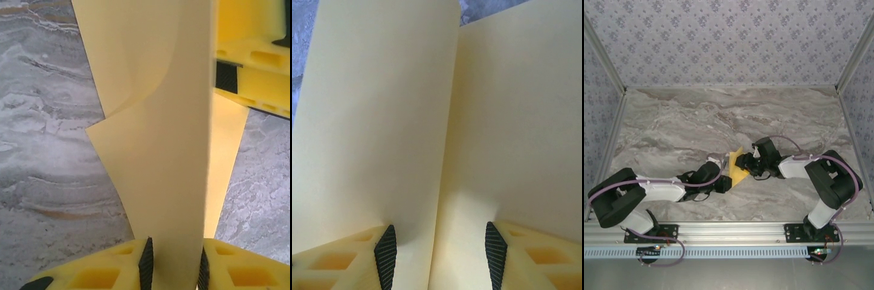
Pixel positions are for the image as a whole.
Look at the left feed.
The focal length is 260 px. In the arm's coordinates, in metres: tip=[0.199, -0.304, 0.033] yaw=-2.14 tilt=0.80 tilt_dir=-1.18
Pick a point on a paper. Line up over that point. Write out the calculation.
Paper: pixel (155, 162)
Going straight down, the gripper lands at: (174, 252)
Error right in the picture: about -0.007 m
Error up in the picture: about 0.033 m
Picture right, in the arm's axes = (cos(yaw), sin(yaw)) = (cos(-2.14), sin(-2.14)) = (-0.539, -0.842)
Picture up, in the arm's axes = (-sin(yaw), cos(yaw)) = (0.842, -0.539)
Move = error right * picture right + error up * picture up = -0.007 * (-0.539, -0.842) + 0.033 * (0.842, -0.539) = (0.032, -0.012) m
Goal = tip + move = (0.199, -0.304) + (0.032, -0.012) = (0.231, -0.316) m
Distance to move = sqrt(0.032^2 + (-0.012)^2) = 0.034 m
Lined up already (within 0.02 m)? 0.034 >= 0.02, so no
